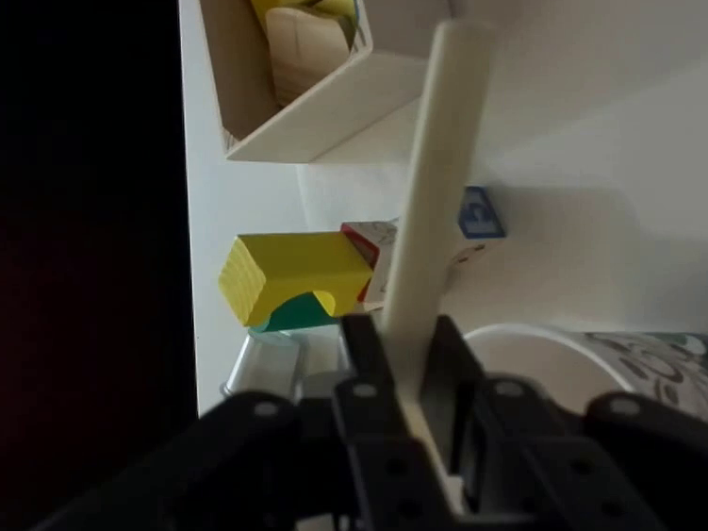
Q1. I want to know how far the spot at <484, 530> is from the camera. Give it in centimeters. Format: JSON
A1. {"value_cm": 9.4}

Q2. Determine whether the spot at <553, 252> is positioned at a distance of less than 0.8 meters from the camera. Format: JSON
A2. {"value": true}

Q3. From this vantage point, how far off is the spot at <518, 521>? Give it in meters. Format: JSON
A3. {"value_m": 0.099}

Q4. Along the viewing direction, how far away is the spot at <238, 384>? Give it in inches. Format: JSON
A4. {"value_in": 17.6}

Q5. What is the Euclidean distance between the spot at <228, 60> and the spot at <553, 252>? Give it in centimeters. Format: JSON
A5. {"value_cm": 22.7}

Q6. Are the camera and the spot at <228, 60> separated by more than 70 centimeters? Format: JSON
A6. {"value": false}

